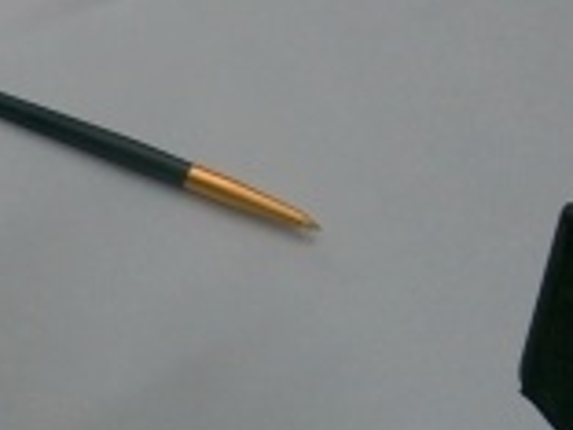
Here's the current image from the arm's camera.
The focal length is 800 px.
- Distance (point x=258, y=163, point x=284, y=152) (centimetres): 1
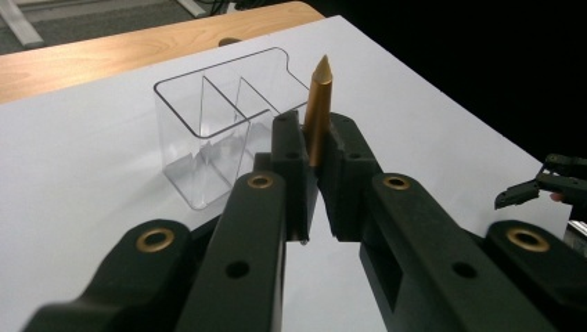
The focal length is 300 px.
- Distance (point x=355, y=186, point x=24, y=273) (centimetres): 25
